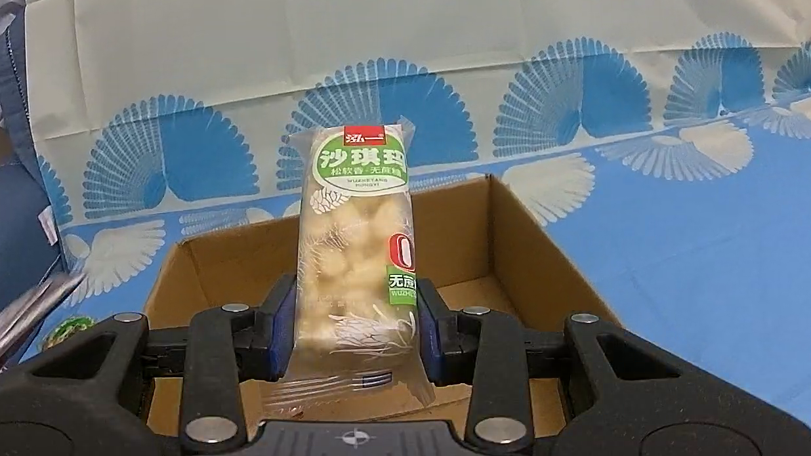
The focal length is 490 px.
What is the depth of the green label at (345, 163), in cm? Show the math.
Real size ≈ 3.1 cm
Edge pixels: (313, 166), (405, 160)
Size in the image = sqrt((405 - 313)^2 + (166 - 160)^2) = 92 px
Depth = focal length * real size / size in the image = 490 * 3.1 / 92 = 16.5 cm
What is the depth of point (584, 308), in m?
0.26
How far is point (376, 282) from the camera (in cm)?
13.6
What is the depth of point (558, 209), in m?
0.57
